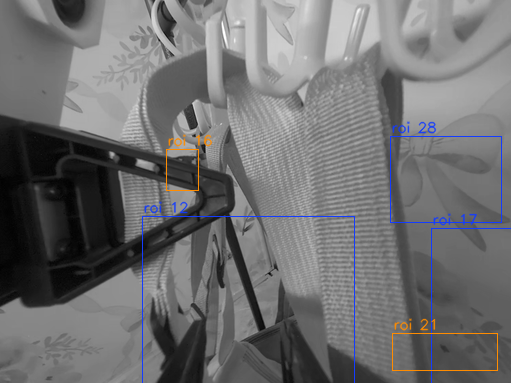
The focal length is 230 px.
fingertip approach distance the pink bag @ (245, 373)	10.3 centimeters
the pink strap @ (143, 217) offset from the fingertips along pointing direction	2.4 centimeters
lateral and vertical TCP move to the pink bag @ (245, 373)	0.3 centimeters left, 21.5 centimeters down
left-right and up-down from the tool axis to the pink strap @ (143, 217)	4.6 centimeters left, 3.8 centimeters up
